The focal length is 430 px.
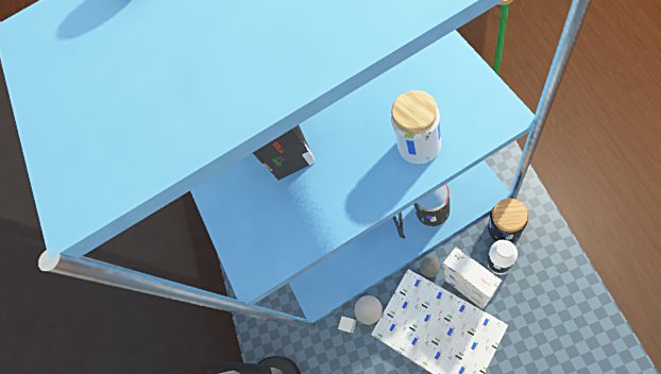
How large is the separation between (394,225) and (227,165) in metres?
0.629

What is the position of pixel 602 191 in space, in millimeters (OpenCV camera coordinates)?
(1072, 19, 1596)

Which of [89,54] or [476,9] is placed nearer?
[476,9]

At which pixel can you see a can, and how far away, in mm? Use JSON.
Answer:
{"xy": [434, 207], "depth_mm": 808}

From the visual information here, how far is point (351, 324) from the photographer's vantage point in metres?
0.868

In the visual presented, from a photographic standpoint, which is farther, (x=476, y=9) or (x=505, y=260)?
(x=505, y=260)

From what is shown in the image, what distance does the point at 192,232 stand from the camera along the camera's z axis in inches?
48.10

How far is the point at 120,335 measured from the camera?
2.592 ft

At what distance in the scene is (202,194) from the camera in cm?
71.0

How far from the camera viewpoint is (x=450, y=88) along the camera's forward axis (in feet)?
2.178

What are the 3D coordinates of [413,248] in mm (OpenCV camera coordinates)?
(179, 130, 900)

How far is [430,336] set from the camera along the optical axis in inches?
32.01

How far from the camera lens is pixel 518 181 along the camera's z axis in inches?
31.16

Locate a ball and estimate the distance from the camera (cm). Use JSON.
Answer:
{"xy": [368, 309], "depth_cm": 84.0}

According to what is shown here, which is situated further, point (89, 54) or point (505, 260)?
point (505, 260)

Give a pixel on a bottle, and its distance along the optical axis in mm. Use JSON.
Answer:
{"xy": [502, 257], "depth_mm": 761}

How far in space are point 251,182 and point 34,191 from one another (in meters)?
0.343

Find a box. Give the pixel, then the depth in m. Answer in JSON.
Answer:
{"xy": [470, 277], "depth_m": 0.695}

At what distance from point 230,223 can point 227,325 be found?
603 millimetres

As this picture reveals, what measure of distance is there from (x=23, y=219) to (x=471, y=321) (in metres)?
0.772

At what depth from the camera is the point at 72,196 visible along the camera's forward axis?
0.360 m
